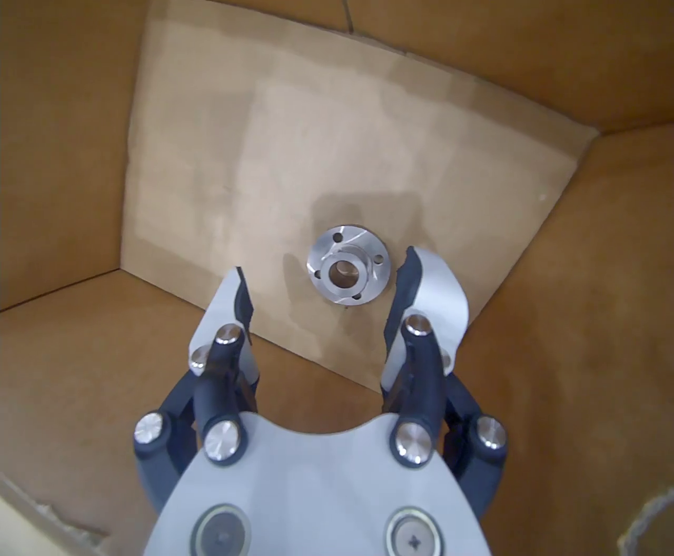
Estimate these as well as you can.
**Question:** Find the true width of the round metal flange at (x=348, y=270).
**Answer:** 5.5 cm.

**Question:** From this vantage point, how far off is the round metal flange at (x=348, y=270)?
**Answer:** 17.1 cm.

